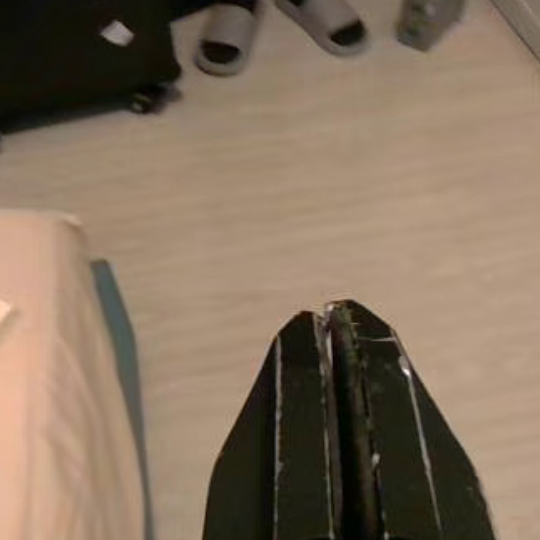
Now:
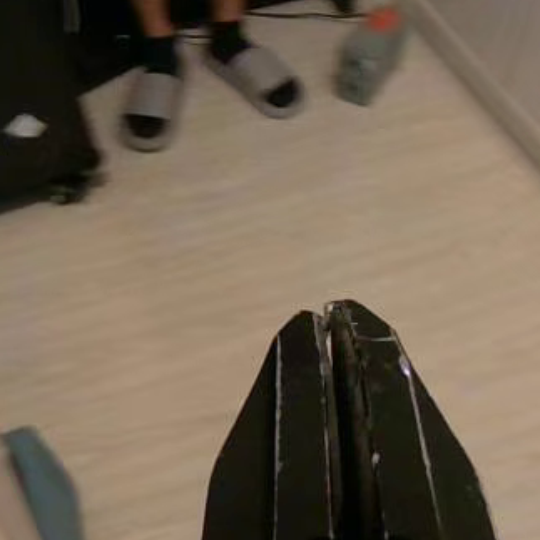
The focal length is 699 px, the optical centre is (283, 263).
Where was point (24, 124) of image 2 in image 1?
[115, 31]
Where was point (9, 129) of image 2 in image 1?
[102, 34]
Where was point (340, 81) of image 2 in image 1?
[401, 27]
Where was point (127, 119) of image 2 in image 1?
[206, 47]
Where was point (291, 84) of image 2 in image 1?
[356, 26]
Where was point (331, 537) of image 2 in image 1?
on the gripper
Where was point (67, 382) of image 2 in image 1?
[135, 255]
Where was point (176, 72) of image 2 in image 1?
[253, 9]
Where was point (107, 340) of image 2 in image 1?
[172, 225]
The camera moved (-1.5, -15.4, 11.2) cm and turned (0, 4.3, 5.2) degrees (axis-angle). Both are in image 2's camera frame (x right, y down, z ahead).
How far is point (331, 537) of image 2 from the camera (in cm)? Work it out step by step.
Same point in image 1: it moves with the camera, so can't triangulate
Estimated depth ≈ 6.8 cm
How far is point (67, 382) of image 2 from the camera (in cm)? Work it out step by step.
Same point in image 1: (135, 255)
Lens distortion: small
With the camera's turn undone = (135, 255) rotated by (0, -4.3, -5.2) degrees = (79, 271)
Parallax in y = 271 - 382 = -111 px
Pixels from centre = 271 - 263 = 8 px
Depth = (focal length * move down - pixels from centre * move ahead) / parallax = (699 * (-15.4) - 8 * 11.2) / (-111) = (-10764.6 - 89.6) / (-111) = -10854.2 / (-111) = 97.8 cm
